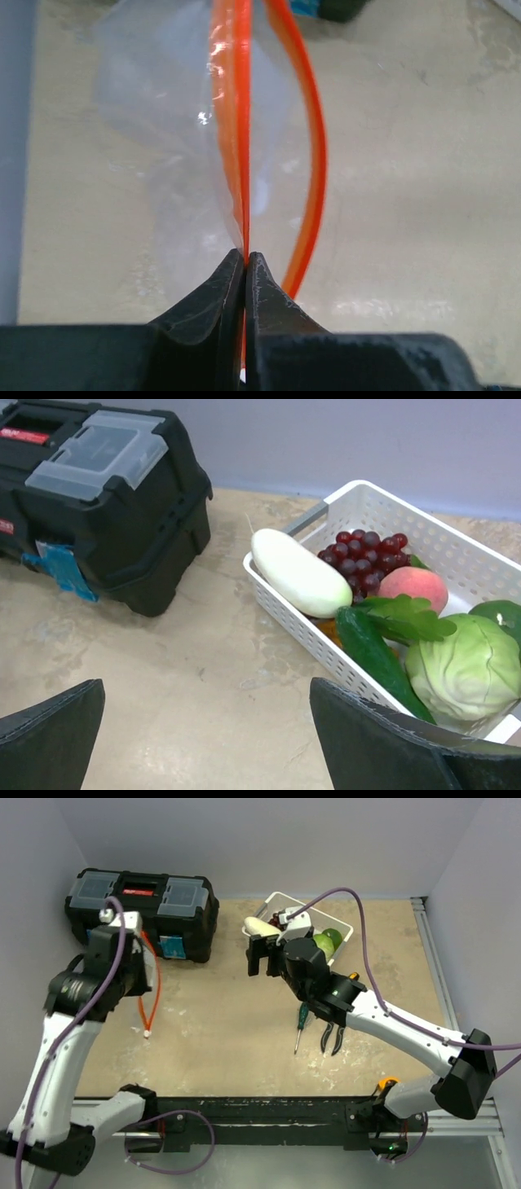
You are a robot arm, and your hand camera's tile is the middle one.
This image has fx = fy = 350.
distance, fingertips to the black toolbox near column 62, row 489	298 mm
